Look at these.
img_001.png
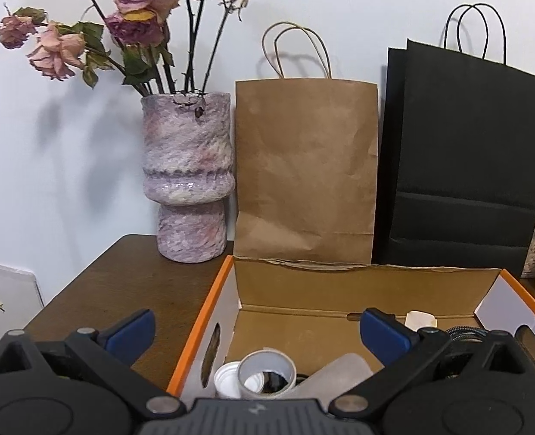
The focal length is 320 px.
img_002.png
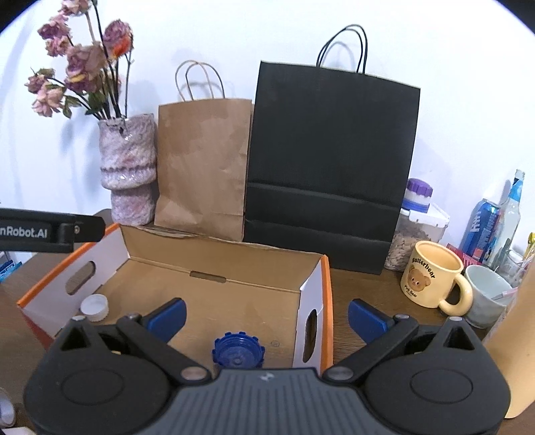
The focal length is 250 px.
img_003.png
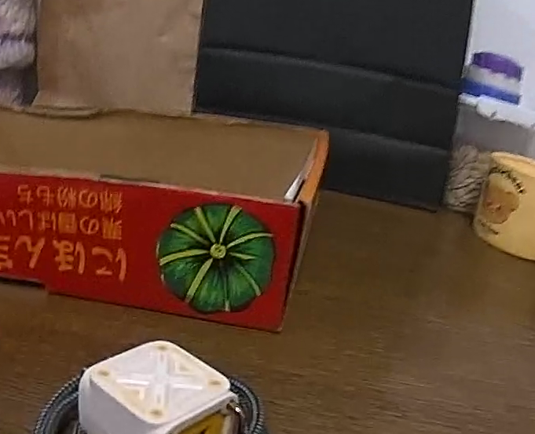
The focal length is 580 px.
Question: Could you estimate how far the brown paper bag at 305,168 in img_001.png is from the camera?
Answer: 0.44 metres.

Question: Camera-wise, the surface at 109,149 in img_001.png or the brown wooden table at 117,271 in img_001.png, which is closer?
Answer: The brown wooden table at 117,271 in img_001.png.

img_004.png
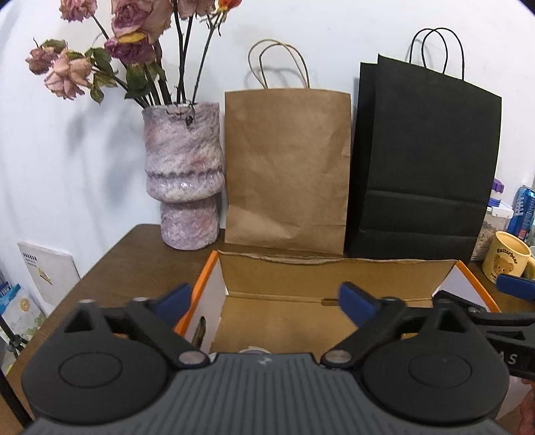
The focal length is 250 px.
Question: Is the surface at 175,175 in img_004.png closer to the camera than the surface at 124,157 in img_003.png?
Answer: Yes.

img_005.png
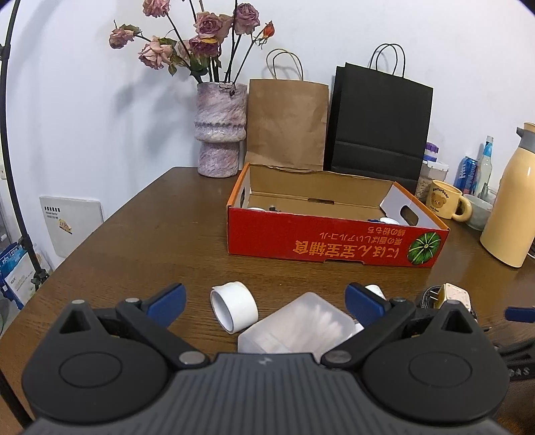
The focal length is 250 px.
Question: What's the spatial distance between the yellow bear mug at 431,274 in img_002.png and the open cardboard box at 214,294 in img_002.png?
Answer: 0.32 metres.

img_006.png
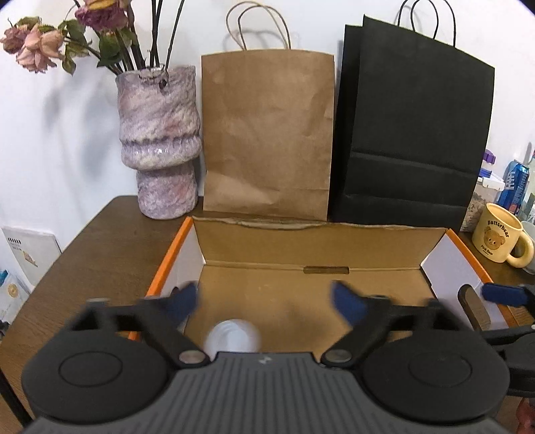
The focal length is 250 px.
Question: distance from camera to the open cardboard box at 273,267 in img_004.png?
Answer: 0.29 metres.

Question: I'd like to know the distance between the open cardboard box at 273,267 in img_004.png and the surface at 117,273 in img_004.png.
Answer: 0.25 metres.

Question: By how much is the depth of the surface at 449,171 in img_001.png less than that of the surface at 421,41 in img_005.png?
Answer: 0.12 metres.

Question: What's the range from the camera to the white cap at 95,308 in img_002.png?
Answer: 0.26 metres.

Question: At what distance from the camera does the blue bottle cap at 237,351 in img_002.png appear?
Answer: 0.24 metres.

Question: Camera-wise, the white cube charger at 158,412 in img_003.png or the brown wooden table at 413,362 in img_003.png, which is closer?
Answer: The white cube charger.

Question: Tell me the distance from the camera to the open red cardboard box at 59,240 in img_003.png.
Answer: 0.29 metres.

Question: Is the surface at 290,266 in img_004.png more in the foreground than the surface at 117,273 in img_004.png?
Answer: Yes.

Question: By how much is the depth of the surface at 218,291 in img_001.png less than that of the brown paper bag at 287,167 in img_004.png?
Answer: 0.11 metres.

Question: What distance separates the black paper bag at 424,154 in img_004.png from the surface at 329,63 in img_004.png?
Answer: 0.22 metres.

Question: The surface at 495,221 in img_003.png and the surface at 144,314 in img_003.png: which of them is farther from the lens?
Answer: The surface at 495,221 in img_003.png.

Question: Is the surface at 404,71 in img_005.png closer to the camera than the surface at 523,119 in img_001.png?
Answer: No.

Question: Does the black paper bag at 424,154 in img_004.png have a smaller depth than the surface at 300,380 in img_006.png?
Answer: No.

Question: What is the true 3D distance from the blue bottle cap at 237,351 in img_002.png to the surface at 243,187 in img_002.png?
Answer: 0.29 metres.

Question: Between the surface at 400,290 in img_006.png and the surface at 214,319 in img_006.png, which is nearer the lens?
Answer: The surface at 214,319 in img_006.png.

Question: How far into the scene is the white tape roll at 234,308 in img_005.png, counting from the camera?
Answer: 0.20 metres.

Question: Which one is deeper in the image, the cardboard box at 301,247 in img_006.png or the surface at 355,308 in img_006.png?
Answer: The cardboard box at 301,247 in img_006.png.

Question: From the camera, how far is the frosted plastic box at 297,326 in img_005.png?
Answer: 0.19 metres.

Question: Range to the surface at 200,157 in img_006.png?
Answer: 0.42 metres.

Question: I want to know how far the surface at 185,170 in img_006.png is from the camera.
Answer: 0.38 metres.

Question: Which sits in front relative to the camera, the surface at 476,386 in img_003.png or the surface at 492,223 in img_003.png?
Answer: The surface at 476,386 in img_003.png.

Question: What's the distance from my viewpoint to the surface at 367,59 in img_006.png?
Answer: 0.25 metres.

